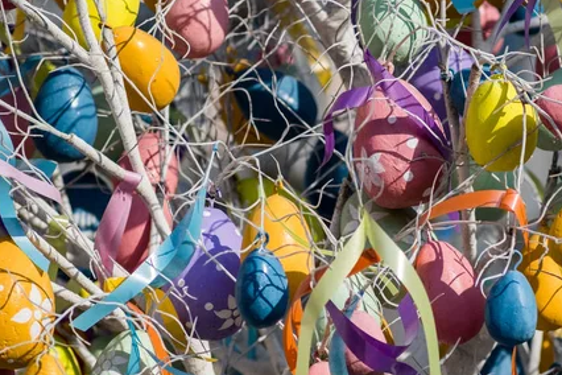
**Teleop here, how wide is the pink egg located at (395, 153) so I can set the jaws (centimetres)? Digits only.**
4.4

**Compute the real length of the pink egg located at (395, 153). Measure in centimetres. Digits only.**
6.6

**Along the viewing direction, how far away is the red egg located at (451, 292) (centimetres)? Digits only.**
102.8

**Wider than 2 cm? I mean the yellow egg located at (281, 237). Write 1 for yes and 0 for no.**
1

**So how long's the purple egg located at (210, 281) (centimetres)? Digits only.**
7.4

